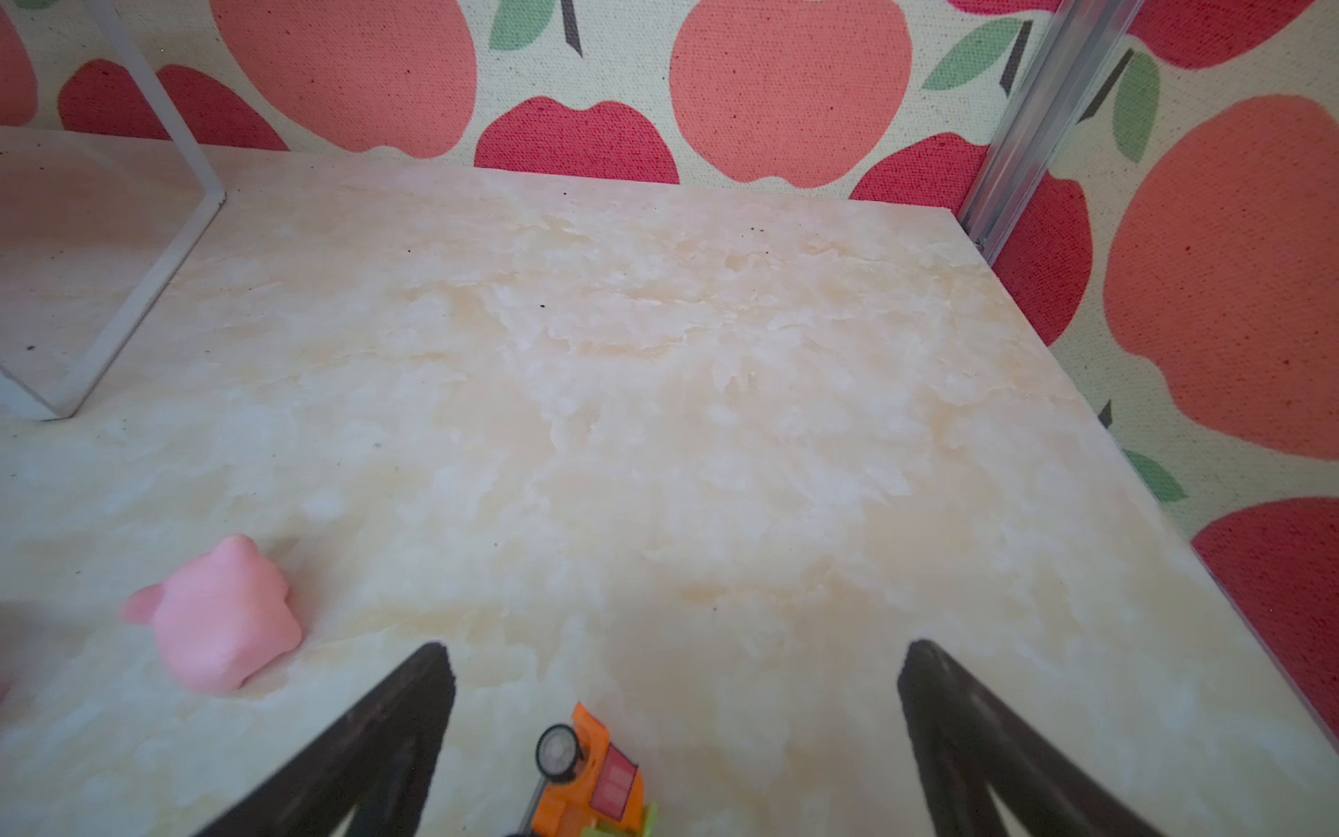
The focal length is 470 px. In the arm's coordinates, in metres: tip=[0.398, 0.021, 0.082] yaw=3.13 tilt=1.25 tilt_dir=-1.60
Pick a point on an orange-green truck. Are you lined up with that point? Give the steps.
Orange-green truck: at (589, 778)
Spot straight below the gripper: (658, 750)
Gap right in the image ≈ -0.018 m
Gap up in the image ≈ -0.011 m
Image right, in the arm's axes = (cos(yaw), sin(yaw)) = (cos(3.13), sin(3.13)) = (-1.000, 0.012)
Image up, in the arm's axes = (-sin(yaw), cos(yaw)) = (-0.012, -1.000)
Move = gap right × image right + gap up × image up = -0.018 × (-1.000, 0.012) + (-0.011) × (-0.012, -1.000) = (0.018, 0.011) m
New position = tip + move = (0.398, 0.021) + (0.018, 0.011) = (0.416, 0.032) m
Length of the move = √(0.018² + 0.011²) = 0.021 m
Lined up (within 0.02 m)? 0.021 ≥ 0.02, so no
